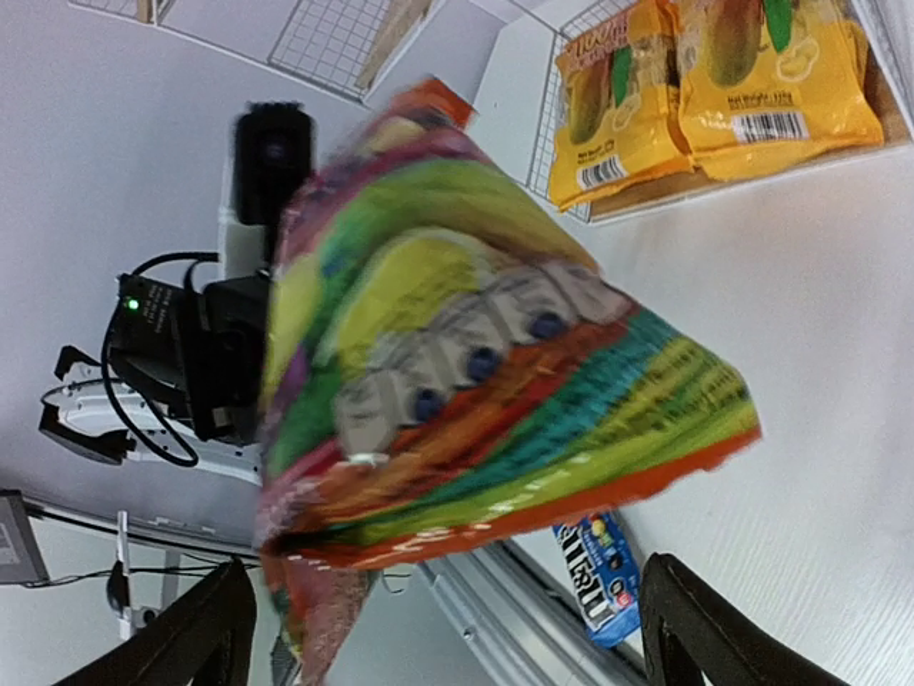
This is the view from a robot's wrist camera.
Based on the hand-eye camera, up or down to aim at the bag near (471, 372)?
up

